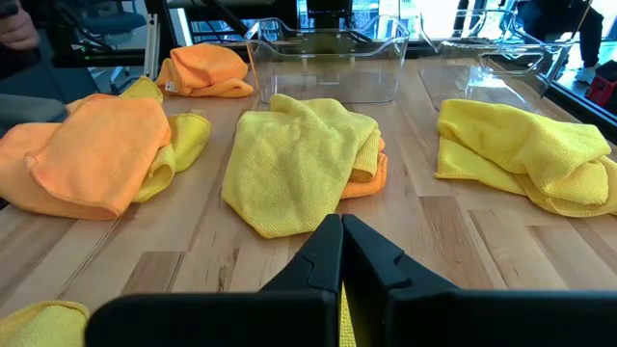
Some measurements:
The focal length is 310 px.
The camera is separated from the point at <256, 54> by 50 cm.
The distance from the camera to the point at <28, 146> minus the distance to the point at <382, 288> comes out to 28 cm.
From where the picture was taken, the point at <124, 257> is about 28 cm away.
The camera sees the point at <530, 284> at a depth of 25 cm.
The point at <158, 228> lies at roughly 31 cm from the camera.
